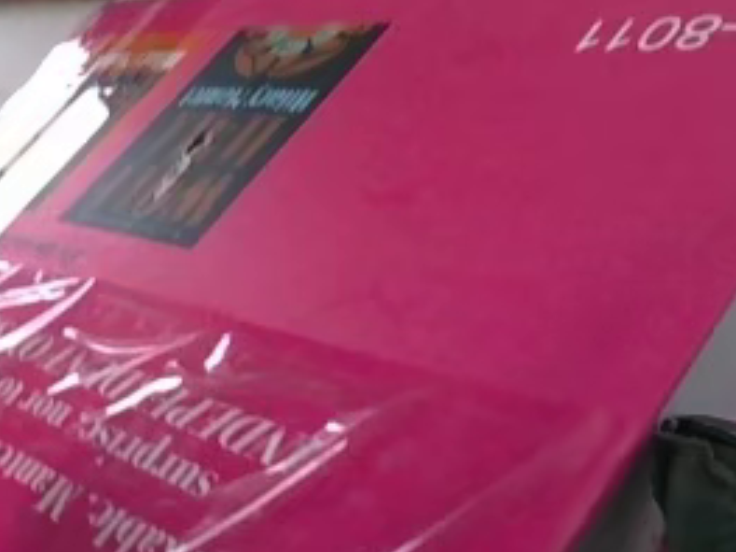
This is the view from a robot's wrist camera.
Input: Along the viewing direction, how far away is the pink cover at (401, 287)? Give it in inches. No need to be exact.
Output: 5 inches
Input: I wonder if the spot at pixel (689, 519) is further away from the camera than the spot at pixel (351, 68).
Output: No
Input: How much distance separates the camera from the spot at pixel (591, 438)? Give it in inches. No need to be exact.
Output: 4 inches
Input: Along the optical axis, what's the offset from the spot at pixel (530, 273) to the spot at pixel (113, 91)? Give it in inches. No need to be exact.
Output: 3 inches
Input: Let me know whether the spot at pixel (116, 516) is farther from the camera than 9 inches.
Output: No
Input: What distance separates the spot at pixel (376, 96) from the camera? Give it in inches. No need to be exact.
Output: 6 inches
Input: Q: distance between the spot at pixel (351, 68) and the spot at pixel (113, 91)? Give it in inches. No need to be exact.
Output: 2 inches
